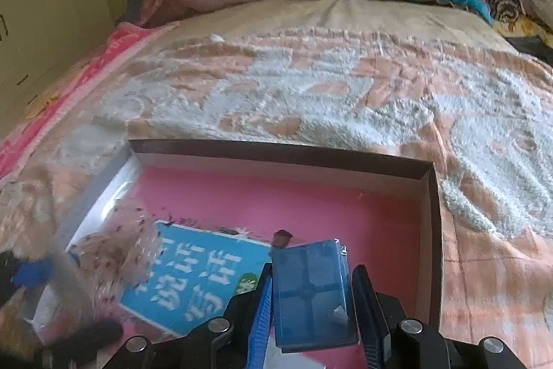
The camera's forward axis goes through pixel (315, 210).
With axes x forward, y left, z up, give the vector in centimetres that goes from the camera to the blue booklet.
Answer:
(17.6, 8.4, -5.6)
